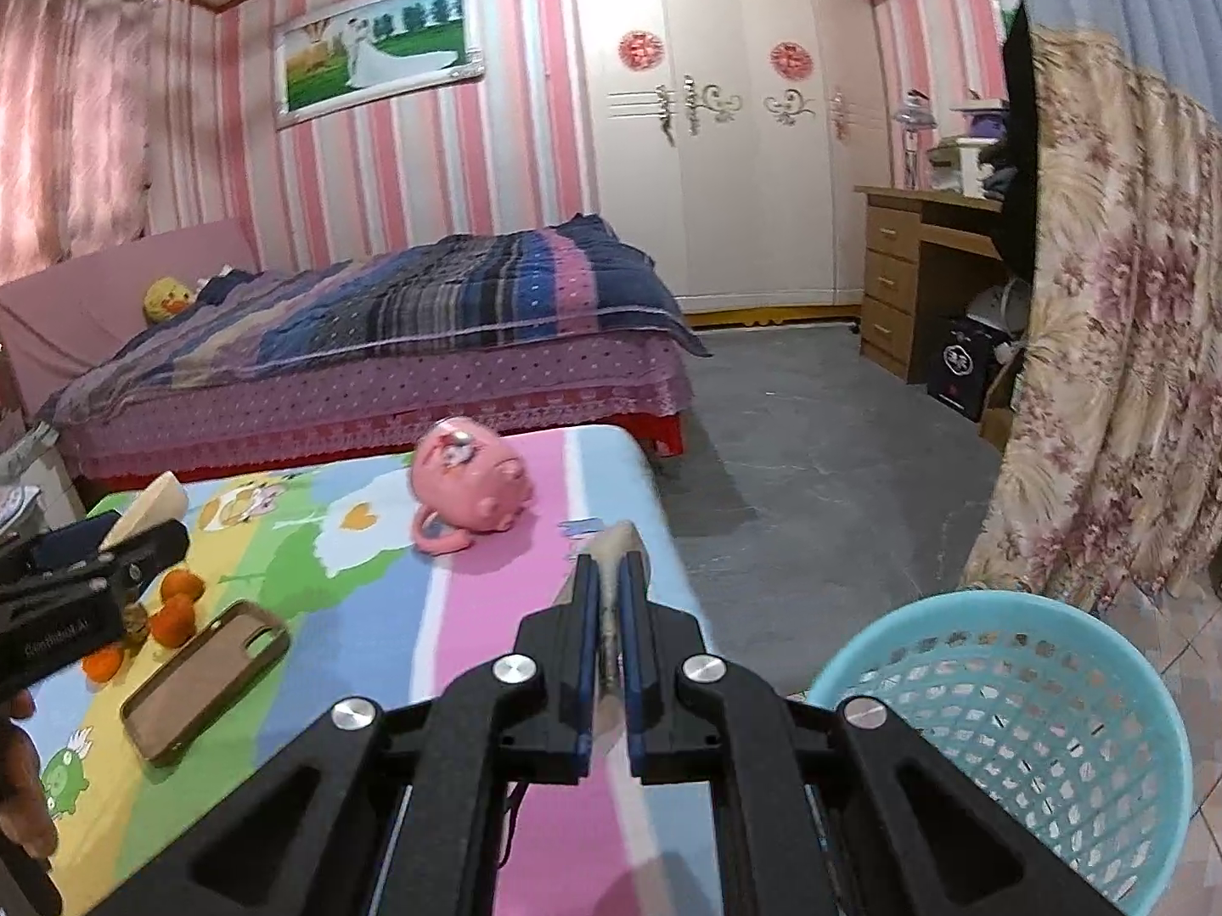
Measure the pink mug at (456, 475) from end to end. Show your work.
Actual span ~ 8.9 cm
Edge pixels: (433, 425), (483, 535)
Apparent span = sqrt((483 - 433)**2 + (535 - 425)**2) = 121 px
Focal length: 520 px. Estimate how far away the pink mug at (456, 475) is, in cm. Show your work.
Depth = focal length * actual span / apparent span = 520 * 8.9 / 121 = 38.2 cm
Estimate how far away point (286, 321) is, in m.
1.186
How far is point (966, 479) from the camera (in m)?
1.174
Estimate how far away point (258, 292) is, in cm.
212.8
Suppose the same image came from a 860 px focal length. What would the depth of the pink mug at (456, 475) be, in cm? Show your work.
Depth = focal length * actual span / apparent span = 860 * 8.9 / 121 = 63.3 cm
